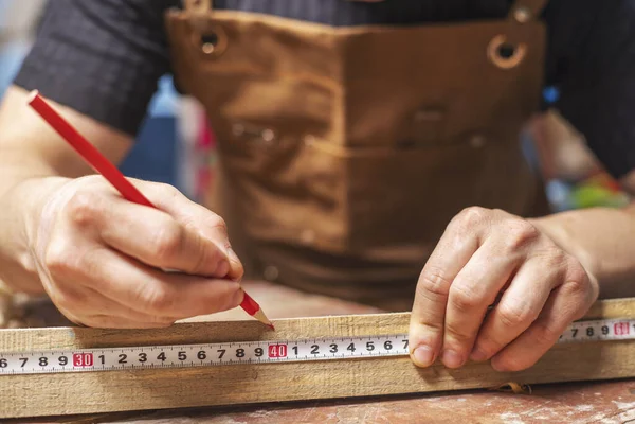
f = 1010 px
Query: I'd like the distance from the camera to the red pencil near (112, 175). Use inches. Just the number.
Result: 19.4
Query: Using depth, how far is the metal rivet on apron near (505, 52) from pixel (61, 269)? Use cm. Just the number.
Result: 42.1
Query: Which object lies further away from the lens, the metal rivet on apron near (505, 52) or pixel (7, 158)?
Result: metal rivet on apron near (505, 52)
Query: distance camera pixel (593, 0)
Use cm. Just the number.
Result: 78.5
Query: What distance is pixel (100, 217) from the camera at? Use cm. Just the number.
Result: 48.8
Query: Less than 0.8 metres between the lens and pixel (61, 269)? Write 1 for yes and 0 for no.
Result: 1
